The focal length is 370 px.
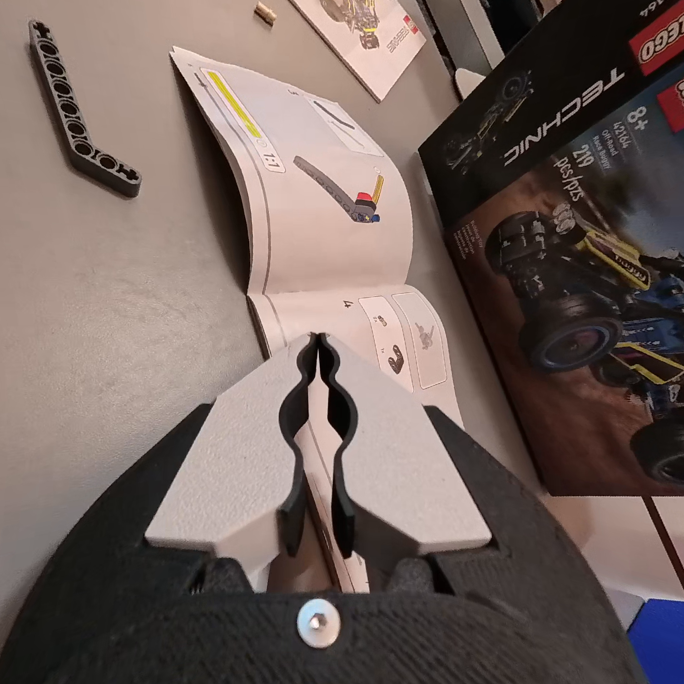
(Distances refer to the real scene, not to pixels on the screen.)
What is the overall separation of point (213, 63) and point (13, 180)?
0.120 metres

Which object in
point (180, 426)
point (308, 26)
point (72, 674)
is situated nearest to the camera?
point (72, 674)

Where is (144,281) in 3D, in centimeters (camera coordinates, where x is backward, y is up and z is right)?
(-13.2, 2.1, -7.3)

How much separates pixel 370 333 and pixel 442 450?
0.338 feet

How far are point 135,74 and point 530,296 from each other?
0.230 m

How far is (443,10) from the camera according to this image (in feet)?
1.373

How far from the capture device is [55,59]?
0.135 m

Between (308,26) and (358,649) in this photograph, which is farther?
(308,26)

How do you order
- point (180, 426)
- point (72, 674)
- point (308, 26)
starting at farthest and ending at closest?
point (308, 26), point (180, 426), point (72, 674)

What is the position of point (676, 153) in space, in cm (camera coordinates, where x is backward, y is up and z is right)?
(-18.0, 8.1, 14.7)

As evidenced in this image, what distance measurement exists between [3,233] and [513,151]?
24.9cm

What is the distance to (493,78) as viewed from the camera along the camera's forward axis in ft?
0.779

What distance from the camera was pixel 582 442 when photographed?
0.220 m

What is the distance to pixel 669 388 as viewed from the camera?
18.9 cm

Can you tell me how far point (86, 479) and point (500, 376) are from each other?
0.786 ft

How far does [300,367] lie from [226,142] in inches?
4.03

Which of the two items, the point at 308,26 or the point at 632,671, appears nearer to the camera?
the point at 632,671

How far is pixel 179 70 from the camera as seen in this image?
0.176 m

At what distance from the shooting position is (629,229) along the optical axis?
0.636ft

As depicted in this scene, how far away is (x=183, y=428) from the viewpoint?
83 mm

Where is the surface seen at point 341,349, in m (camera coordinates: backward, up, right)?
(-0.121, -0.004, -0.001)

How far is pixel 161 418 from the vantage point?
120 millimetres
